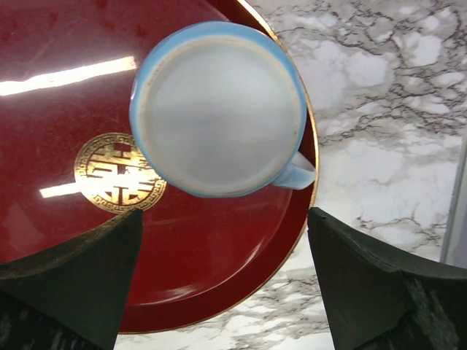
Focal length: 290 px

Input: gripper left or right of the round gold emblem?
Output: Right
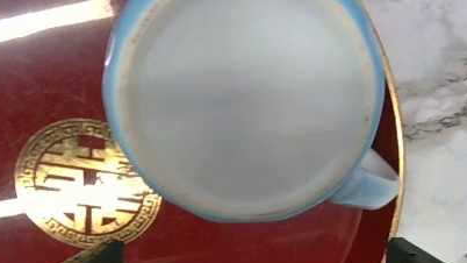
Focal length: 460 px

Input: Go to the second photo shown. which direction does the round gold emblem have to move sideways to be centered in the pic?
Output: Right
